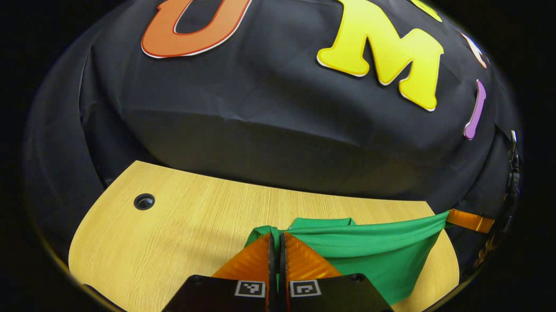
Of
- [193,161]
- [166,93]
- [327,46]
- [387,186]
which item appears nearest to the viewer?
[327,46]

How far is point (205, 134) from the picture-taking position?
336 mm

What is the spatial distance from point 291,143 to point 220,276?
30.0 cm

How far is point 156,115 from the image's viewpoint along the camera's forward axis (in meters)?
0.306

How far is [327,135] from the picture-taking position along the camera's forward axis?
330mm

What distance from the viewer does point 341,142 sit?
0.337 m

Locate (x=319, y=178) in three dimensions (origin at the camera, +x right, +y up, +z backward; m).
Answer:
(0.102, -0.063, -0.399)

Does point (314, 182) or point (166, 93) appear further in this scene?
point (314, 182)

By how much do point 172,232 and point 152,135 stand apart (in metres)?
0.268

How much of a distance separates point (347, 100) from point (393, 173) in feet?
0.914

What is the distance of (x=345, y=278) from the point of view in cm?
5.9

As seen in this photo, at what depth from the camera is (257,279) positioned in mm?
69

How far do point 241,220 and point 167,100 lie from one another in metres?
0.327

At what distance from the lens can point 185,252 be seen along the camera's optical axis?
0.203m

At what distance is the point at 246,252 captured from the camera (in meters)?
0.101

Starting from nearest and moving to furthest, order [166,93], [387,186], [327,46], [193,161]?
[327,46] < [166,93] < [193,161] < [387,186]

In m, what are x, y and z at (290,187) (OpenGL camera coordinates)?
(0.031, -0.090, -0.418)

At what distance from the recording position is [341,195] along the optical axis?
0.436 metres

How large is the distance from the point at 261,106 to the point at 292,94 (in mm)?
65

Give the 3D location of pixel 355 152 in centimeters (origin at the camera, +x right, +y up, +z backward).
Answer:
(17.3, 1.2, -34.9)

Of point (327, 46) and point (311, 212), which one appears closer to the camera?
point (327, 46)

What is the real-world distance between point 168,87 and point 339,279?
0.420m
